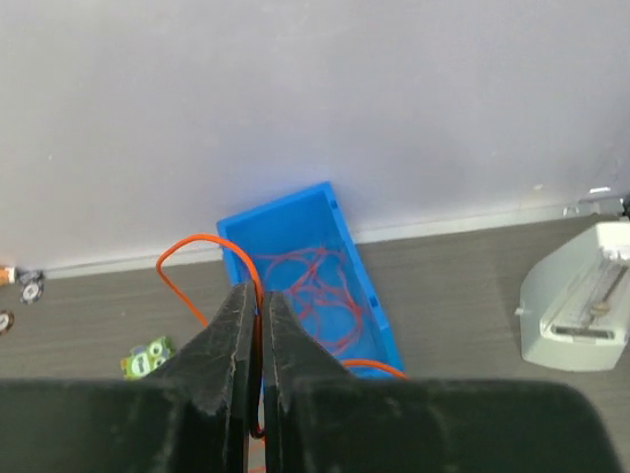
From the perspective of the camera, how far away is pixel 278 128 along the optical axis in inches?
21.45

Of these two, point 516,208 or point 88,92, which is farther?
point 516,208

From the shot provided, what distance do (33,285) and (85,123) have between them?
1.200 feet

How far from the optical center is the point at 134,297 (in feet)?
2.34

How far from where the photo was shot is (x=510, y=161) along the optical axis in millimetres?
615

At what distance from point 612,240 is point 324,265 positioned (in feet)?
1.12

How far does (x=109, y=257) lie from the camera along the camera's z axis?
753 millimetres

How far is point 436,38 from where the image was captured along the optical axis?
1.515 ft

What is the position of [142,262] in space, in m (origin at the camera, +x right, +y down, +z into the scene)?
(-0.266, 0.040, 0.744)

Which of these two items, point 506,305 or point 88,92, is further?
point 506,305

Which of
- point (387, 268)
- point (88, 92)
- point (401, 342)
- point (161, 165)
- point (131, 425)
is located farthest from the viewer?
point (387, 268)

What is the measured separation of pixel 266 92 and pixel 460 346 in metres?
0.37

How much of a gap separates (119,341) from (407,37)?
21.14 inches

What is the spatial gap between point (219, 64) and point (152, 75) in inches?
2.67

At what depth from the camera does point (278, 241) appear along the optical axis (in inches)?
26.47

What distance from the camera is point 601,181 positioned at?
0.66 meters

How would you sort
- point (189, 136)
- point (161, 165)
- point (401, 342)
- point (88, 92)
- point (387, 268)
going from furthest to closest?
point (387, 268), point (401, 342), point (161, 165), point (189, 136), point (88, 92)

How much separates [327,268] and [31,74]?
0.42 meters

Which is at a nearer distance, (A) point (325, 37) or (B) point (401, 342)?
(A) point (325, 37)

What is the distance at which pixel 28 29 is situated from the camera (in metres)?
0.42

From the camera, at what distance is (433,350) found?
61.3 cm

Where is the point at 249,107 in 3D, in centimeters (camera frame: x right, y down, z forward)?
(-6.9, -13.5, 51.6)

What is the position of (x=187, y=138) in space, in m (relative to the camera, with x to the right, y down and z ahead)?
(-0.144, -0.111, 0.549)
